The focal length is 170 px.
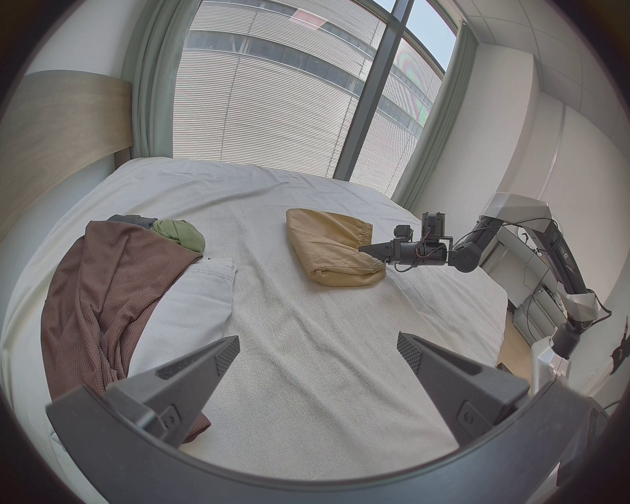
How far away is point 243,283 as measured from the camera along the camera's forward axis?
291 millimetres

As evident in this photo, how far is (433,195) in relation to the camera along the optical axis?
5.464ft

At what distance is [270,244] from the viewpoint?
401 millimetres

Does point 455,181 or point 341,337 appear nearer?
point 341,337

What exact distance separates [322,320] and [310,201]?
1.766ft

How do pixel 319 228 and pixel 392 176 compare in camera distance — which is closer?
pixel 319 228

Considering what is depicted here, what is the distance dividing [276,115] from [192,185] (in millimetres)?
859

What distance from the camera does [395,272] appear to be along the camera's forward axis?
1.529 ft

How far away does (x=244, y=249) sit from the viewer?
36.0cm

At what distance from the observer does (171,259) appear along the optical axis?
22.4cm

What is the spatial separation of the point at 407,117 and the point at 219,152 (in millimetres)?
1712

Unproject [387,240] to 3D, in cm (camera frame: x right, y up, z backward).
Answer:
(27.7, 4.7, -62.5)

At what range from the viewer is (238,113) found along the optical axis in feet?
2.829

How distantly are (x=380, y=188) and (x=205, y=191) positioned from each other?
1644mm

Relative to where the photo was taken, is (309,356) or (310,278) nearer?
(309,356)

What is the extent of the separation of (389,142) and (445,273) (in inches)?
56.54

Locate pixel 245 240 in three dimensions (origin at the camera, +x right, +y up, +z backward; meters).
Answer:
(-0.163, 0.029, -0.384)

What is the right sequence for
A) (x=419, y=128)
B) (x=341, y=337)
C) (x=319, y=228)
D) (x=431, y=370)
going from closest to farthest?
(x=431, y=370) < (x=341, y=337) < (x=319, y=228) < (x=419, y=128)

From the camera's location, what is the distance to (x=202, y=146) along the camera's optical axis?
2.904 feet

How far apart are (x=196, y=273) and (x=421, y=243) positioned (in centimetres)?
44.5

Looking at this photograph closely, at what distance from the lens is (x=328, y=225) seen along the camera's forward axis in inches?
18.83

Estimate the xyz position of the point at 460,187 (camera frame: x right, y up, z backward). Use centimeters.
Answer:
(156.5, 69.9, -141.0)

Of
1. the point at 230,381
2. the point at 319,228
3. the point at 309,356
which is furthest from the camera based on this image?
the point at 319,228
